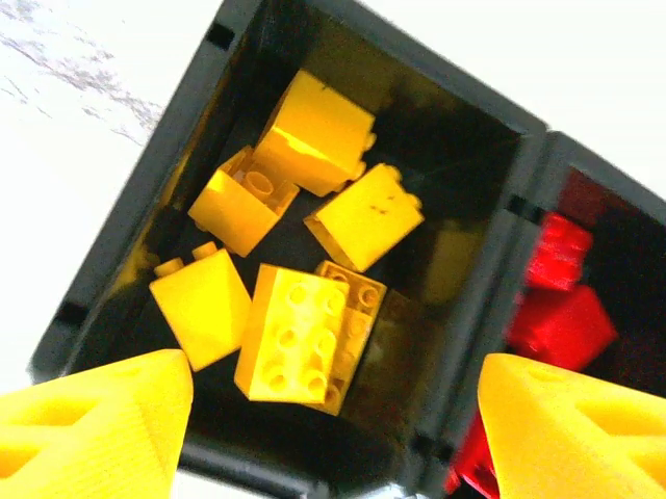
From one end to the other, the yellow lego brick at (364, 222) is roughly 47 mm.
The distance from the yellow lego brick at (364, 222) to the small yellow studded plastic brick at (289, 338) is 61 mm.
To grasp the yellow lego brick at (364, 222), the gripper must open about 33 mm.
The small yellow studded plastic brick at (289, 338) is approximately 35 mm in width.
